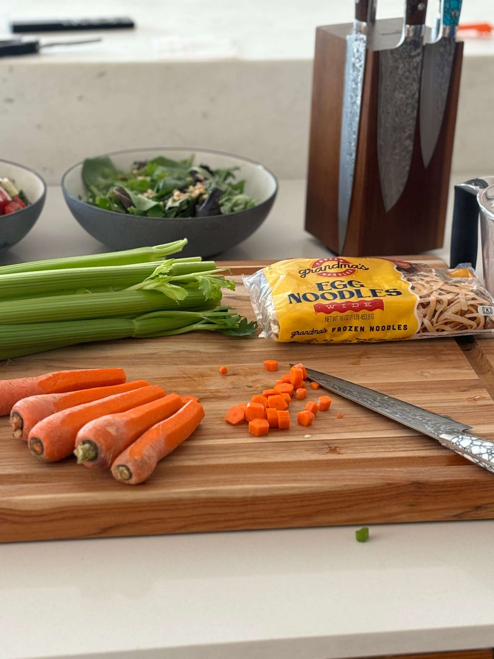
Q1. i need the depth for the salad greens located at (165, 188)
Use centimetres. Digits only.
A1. 124.8

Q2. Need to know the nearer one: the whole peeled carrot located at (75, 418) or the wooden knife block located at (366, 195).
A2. whole peeled carrot

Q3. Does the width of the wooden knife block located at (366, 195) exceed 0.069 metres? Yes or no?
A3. yes

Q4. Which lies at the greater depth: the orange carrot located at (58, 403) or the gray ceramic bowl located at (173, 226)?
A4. gray ceramic bowl

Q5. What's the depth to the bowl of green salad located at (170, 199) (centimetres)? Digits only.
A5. 122.5

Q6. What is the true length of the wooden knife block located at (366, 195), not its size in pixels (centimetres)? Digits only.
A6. 24.5

